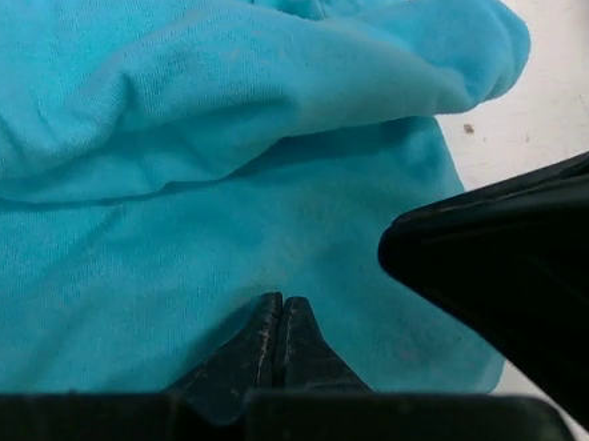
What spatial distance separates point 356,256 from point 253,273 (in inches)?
1.37

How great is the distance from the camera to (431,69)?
146mm

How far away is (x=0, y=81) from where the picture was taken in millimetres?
111

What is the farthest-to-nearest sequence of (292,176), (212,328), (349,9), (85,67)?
(349,9) > (292,176) > (212,328) > (85,67)

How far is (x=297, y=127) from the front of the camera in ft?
0.435

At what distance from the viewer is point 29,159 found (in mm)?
114

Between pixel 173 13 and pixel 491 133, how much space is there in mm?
193

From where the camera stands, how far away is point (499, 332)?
0.368ft

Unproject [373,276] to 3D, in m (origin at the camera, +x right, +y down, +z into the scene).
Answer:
(0.025, 0.018, 0.164)

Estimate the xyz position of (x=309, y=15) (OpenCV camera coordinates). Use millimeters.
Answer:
(6, -79, 205)

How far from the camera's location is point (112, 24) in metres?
0.122

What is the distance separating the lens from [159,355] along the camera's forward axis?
0.133m

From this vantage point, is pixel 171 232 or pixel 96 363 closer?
pixel 96 363

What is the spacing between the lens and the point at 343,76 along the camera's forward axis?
0.425 ft

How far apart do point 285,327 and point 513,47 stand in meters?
0.117

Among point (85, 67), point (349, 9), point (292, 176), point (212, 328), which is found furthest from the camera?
point (349, 9)

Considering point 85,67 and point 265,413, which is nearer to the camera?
point 265,413

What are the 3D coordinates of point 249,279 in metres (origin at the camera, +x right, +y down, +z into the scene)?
(-0.013, 0.017, 0.148)

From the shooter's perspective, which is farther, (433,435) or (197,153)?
(197,153)

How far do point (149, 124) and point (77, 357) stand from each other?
0.059m

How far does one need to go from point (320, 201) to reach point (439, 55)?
0.059 meters

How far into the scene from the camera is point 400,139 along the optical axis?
18.1 cm

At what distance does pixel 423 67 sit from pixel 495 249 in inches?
2.41
